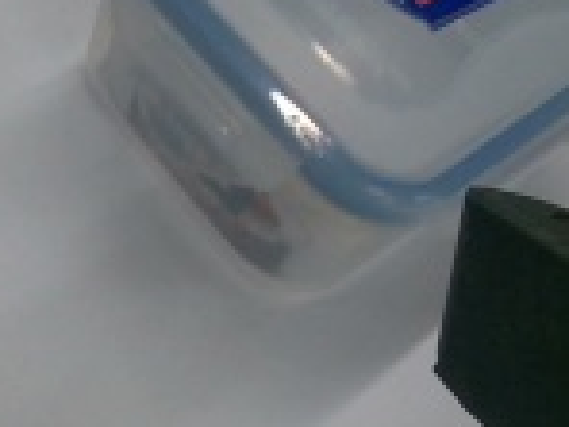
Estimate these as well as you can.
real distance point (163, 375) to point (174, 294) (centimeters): 1.9
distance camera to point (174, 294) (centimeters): 18.2
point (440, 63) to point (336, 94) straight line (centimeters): 2.5
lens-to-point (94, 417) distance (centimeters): 15.9
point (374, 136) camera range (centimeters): 15.6
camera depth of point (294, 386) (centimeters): 18.2
